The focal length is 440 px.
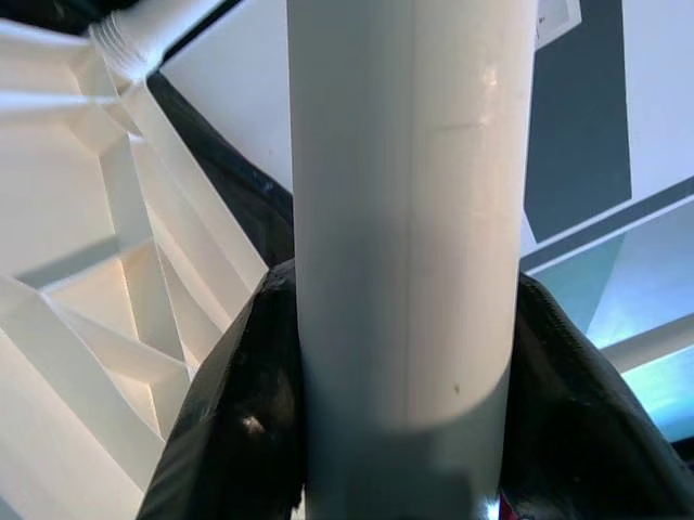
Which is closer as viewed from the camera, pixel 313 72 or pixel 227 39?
pixel 313 72

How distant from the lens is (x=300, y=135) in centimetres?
6.1

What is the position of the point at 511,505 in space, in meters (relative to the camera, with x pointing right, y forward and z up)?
(0.024, 0.065, -0.037)

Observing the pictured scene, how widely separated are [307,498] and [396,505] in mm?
15

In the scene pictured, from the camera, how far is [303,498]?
0.225 ft

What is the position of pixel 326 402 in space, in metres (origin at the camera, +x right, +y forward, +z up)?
(-0.003, 0.062, -0.020)

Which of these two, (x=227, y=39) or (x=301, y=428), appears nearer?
(x=301, y=428)

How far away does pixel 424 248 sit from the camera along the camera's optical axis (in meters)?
0.056

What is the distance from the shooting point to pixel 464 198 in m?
0.057

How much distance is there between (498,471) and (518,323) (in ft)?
0.074

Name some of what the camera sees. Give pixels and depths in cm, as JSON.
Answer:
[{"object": "tube", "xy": [408, 216], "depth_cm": 5.6}]

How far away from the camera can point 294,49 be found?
6.2 cm

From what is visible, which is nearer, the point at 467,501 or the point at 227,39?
the point at 467,501

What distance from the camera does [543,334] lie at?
0.209ft

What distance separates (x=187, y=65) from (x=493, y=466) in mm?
546

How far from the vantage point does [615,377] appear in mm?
60

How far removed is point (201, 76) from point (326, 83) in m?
0.522

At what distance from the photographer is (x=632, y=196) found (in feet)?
2.827
